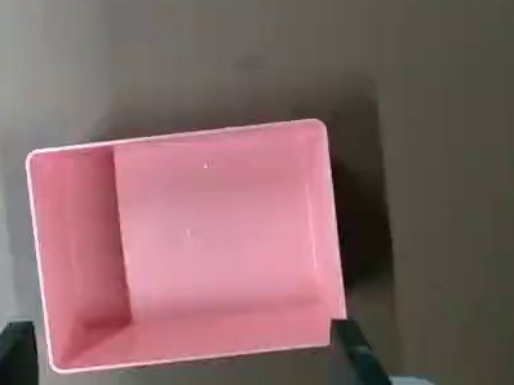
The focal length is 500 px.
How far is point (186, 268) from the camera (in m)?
0.619
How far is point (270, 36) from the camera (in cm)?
61.8
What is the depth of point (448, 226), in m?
0.615
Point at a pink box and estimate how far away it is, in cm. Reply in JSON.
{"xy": [185, 247], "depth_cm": 61.9}
